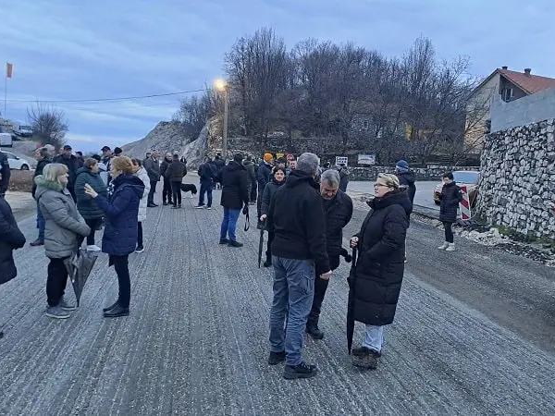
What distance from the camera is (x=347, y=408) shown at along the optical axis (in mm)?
3574

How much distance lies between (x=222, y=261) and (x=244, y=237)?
2.53 metres

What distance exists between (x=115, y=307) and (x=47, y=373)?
4.80ft

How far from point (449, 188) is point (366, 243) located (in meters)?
6.92

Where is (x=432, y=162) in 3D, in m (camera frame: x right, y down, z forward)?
(13.98, -4.13, 42.83)

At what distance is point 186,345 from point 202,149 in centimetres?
4979

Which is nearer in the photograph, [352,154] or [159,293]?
[159,293]

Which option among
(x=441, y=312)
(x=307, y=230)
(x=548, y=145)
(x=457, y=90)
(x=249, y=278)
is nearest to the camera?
(x=307, y=230)

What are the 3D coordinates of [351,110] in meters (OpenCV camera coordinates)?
(6.98, -9.24, 45.19)

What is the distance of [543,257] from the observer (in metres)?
9.76

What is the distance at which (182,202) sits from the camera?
17.3 meters

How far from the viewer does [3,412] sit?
335 cm

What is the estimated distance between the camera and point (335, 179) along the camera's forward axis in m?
4.66

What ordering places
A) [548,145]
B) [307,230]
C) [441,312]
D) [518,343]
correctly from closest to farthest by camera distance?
[307,230], [518,343], [441,312], [548,145]

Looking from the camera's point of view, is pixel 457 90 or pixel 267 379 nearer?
pixel 267 379

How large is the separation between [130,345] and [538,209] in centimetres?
1044

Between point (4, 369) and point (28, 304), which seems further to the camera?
point (28, 304)

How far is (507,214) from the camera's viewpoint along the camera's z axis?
12954 mm

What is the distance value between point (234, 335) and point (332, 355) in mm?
1052

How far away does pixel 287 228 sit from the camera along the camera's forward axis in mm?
3974

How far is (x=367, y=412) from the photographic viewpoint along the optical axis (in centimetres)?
352

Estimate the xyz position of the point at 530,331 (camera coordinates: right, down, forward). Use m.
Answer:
(2.93, 1.43, 5.46)

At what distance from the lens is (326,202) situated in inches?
188
